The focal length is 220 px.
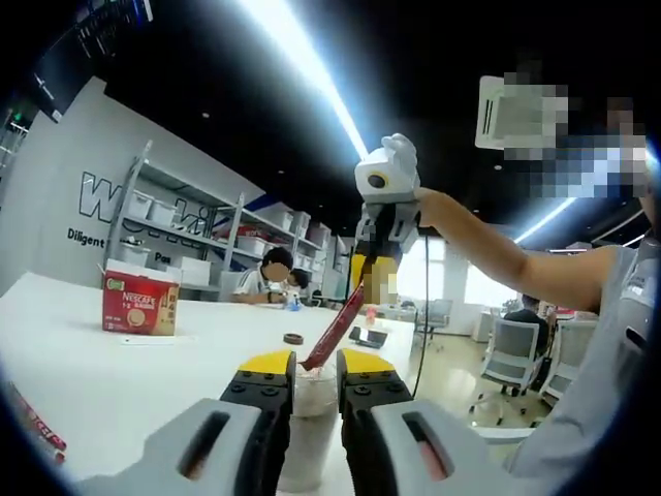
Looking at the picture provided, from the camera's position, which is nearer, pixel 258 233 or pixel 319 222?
pixel 258 233

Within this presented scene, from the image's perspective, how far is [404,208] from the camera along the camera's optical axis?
0.260 metres

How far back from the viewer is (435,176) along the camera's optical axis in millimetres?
2768

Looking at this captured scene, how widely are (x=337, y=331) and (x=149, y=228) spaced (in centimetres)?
289.2

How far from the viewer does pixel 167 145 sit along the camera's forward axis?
211.9 centimetres

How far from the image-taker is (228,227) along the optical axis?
306.7 cm

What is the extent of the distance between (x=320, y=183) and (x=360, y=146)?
4.794 feet

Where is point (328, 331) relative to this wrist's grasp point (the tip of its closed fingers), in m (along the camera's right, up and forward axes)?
(0.008, -0.026, 0.074)

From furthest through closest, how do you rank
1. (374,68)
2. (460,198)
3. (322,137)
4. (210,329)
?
(460,198) → (322,137) → (374,68) → (210,329)

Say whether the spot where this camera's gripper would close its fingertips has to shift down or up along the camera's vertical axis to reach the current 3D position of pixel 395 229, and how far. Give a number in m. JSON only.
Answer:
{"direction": "up", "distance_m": 0.075}

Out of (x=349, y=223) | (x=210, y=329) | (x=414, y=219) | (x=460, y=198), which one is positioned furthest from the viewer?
(x=349, y=223)

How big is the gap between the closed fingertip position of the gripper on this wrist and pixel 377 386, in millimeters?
57

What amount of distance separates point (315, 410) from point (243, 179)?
391.7 cm

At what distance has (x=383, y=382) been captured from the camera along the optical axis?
0.246 ft

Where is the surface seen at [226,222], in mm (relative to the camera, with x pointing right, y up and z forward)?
(-1486, 428, 3123)

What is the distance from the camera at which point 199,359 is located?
0.436m

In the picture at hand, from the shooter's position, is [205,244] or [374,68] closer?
[374,68]

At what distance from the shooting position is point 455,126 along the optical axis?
1710mm

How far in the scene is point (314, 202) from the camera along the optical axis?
4.476 m

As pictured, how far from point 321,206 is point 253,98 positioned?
2966 mm

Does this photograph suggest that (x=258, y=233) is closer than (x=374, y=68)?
No

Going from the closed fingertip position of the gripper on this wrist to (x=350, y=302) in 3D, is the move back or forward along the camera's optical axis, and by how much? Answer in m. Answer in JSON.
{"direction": "forward", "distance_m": 0.100}

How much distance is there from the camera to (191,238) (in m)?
2.198

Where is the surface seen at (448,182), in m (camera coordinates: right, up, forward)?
(1.928, 1.042, 2.822)

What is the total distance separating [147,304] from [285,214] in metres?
3.485

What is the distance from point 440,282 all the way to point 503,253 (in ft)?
17.575

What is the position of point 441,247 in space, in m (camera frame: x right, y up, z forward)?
(3.145, 0.079, 5.177)
